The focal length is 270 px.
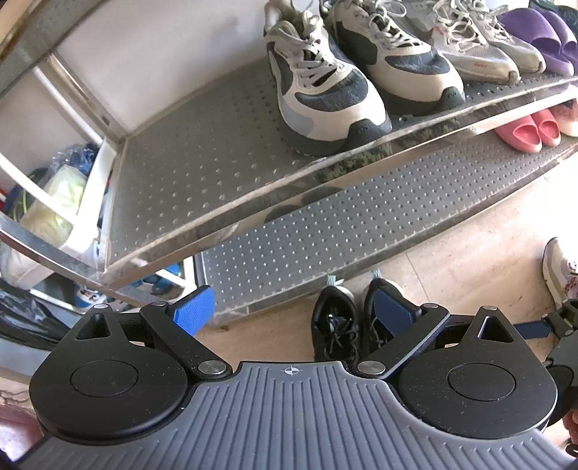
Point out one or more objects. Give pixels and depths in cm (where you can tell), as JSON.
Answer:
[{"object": "plain white wall", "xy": [163, 54], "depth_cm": 34.2}, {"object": "yellow-green crumpled plastic bag", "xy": [61, 195]}]

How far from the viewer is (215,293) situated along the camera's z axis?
1.686 feet

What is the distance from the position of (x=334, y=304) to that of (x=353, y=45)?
36.4 cm

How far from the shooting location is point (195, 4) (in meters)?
0.290

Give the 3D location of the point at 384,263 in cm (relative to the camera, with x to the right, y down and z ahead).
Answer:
(17.2, 7.0, 49.2)

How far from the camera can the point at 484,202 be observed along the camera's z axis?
0.440 metres

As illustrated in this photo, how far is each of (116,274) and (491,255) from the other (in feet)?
2.050

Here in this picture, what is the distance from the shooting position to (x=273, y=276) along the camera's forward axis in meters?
0.497

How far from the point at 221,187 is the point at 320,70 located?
150mm

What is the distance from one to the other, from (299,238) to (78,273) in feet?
1.266

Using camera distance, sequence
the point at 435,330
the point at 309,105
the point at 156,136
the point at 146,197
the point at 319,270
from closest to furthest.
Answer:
the point at 435,330
the point at 309,105
the point at 146,197
the point at 156,136
the point at 319,270

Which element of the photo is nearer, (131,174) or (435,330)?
(435,330)

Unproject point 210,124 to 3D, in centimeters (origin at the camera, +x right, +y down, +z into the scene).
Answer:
(-11.2, -13.8, 33.7)

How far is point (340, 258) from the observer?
475mm

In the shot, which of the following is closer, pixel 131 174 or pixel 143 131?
pixel 131 174

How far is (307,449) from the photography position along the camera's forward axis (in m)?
0.036

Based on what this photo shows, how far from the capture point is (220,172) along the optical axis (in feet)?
0.918

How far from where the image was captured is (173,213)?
0.274m
